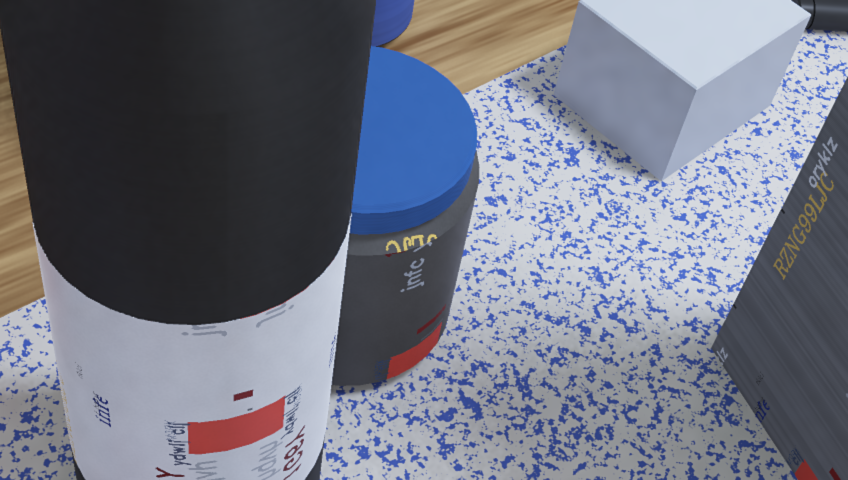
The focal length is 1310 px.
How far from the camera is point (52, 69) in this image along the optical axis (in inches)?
11.15

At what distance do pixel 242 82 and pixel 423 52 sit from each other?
1.221ft

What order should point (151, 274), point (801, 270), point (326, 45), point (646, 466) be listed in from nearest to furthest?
point (326, 45)
point (151, 274)
point (801, 270)
point (646, 466)

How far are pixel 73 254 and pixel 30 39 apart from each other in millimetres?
66

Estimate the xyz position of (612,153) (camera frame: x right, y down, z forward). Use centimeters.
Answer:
(8.9, -4.1, 61.8)

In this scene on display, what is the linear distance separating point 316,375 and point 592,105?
0.884ft

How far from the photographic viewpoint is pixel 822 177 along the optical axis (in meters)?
0.456

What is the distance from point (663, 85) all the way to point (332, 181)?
0.937 feet

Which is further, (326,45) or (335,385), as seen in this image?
(335,385)

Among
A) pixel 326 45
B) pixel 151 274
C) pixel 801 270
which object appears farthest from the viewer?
pixel 801 270

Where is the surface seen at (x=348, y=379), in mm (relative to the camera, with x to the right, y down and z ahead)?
(-29, 54, 508)

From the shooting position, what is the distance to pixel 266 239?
0.323 metres

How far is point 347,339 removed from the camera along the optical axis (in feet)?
1.598

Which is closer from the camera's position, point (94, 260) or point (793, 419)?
point (94, 260)

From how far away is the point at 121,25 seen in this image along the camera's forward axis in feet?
0.900

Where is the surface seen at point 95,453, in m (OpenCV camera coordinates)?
(-0.103, 0.067, 0.410)

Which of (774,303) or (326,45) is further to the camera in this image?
(774,303)

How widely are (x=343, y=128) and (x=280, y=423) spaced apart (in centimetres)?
11.7

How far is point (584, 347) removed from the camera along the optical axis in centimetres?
54.4

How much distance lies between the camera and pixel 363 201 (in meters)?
0.438

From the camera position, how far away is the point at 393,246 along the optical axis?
451 millimetres

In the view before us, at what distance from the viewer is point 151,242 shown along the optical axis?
315 millimetres

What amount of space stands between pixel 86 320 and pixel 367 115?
0.148 metres
